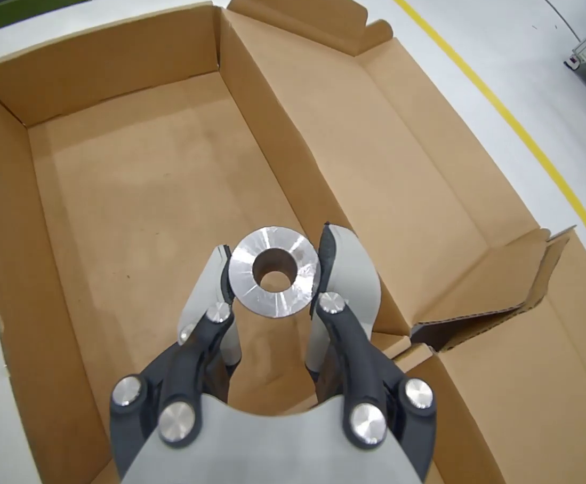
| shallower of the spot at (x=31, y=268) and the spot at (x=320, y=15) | spot at (x=31, y=268) |
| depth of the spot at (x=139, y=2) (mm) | 303 |
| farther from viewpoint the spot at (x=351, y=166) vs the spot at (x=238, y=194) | spot at (x=238, y=194) |
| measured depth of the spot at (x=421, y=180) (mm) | 264 |
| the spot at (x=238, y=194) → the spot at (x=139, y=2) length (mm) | 308 |
